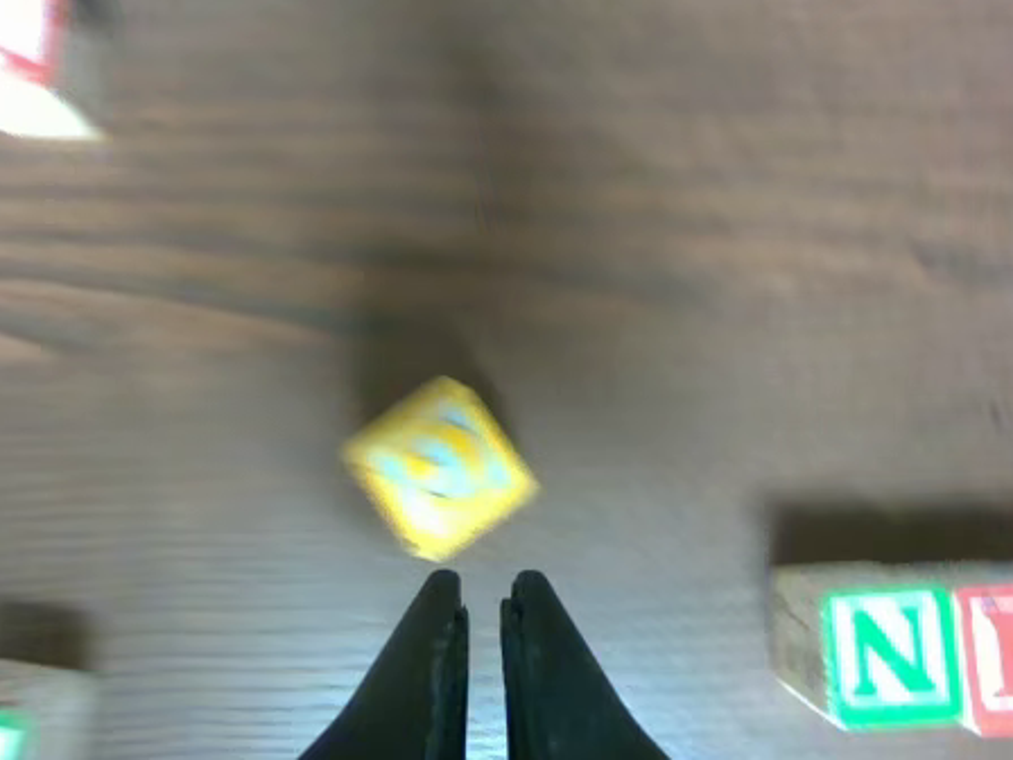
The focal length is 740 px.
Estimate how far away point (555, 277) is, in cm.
20.2
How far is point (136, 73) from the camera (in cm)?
20.9
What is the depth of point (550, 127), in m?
0.208
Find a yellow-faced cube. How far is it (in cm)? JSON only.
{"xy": [433, 458], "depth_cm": 16.5}
